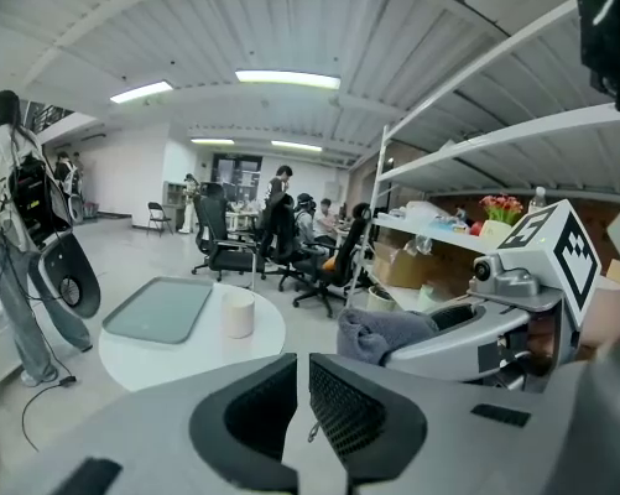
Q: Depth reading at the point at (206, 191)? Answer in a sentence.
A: The depth is 5.9ft.
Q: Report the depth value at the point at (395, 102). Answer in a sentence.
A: It's roughly 7.7ft from the lens.
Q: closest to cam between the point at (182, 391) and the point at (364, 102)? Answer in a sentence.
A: It's the point at (182, 391).
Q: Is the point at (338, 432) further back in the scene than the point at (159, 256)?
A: no
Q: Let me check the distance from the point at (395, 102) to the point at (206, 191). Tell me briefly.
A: Roughly 9.6ft.
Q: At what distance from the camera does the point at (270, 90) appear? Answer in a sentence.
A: The depth is 8.0ft.
